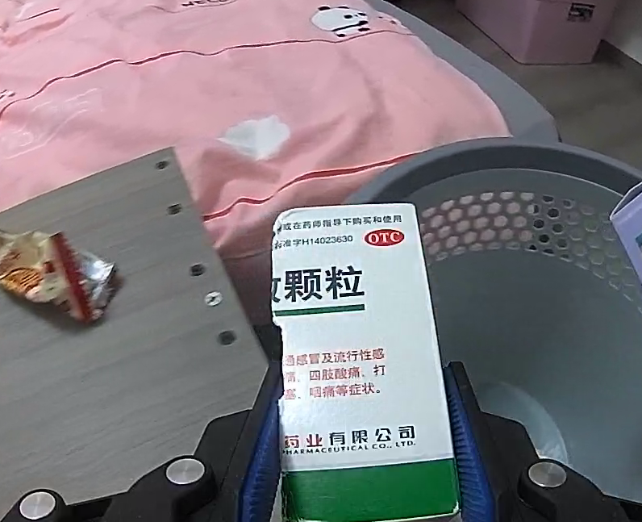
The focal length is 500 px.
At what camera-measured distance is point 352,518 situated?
0.287 feet

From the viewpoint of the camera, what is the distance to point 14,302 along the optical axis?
24.4 centimetres

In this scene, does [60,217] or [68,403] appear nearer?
[68,403]

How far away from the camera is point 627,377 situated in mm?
310

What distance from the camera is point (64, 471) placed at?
18.6 cm

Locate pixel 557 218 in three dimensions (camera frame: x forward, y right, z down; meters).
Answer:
(0.309, 0.160, -0.030)

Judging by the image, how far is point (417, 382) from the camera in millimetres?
100

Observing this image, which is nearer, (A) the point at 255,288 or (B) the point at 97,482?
(B) the point at 97,482

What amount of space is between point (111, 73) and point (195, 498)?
1.727 feet

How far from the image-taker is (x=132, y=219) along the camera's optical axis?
0.28 metres

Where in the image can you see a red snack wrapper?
[40,265]

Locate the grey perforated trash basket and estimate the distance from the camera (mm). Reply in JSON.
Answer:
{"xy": [524, 200], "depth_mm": 308}

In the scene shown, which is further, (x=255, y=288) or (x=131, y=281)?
(x=255, y=288)

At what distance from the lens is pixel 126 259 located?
26.2 cm

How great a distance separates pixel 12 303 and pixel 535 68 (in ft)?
6.14

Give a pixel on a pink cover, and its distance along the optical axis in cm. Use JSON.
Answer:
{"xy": [81, 55], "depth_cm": 51.0}

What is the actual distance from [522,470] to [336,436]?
0.04 meters

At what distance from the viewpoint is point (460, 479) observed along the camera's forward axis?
0.290ft

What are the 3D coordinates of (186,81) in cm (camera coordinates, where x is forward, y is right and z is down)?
(49.4, -14.6, -19.0)
